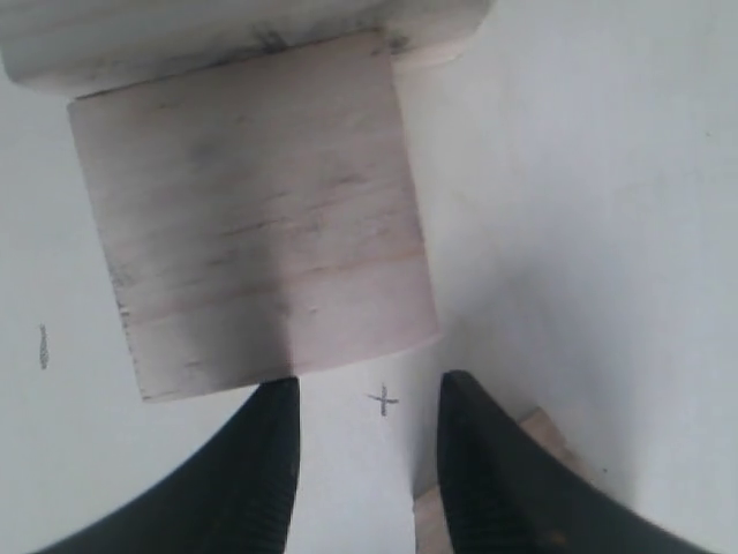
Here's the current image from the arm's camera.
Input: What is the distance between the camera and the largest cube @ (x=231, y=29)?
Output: 8.8 cm.
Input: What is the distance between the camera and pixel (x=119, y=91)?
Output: 10.1 cm.
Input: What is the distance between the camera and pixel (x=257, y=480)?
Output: 8.0 cm.
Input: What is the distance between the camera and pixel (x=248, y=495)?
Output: 7.5 cm.
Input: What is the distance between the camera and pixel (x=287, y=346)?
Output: 10.7 cm.
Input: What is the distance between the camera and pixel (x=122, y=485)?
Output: 18.2 cm.
